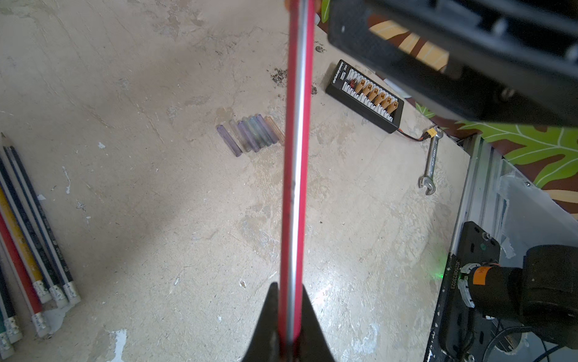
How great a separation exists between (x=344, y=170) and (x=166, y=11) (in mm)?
368

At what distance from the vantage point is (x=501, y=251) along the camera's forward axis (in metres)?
0.368

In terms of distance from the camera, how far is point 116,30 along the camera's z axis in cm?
28.8

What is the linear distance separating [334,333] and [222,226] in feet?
0.601

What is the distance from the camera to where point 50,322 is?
0.604 feet

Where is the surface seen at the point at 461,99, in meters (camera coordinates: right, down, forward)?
(0.073, -0.032, 0.088)

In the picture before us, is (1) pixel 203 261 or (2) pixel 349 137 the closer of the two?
(1) pixel 203 261

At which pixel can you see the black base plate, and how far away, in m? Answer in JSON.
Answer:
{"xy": [452, 274], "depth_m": 0.327}

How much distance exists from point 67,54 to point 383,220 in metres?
0.483

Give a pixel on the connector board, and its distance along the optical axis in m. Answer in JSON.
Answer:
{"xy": [364, 96], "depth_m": 0.364}

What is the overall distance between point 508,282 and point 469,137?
1.024 feet

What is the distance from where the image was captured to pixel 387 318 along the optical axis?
0.911 ft

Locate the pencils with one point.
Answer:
(24, 226)

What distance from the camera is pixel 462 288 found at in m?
0.310

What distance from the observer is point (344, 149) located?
34.0 centimetres

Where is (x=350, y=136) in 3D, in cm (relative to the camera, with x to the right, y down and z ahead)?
(10.4, -7.0, 35.2)

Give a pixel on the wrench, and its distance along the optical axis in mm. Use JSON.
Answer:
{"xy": [431, 163], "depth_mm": 385}

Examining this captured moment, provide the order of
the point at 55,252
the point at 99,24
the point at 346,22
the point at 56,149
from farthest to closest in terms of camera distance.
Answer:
the point at 99,24
the point at 56,149
the point at 55,252
the point at 346,22

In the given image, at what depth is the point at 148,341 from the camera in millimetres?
201

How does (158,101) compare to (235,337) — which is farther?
(158,101)

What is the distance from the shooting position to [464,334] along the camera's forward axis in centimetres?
29.5
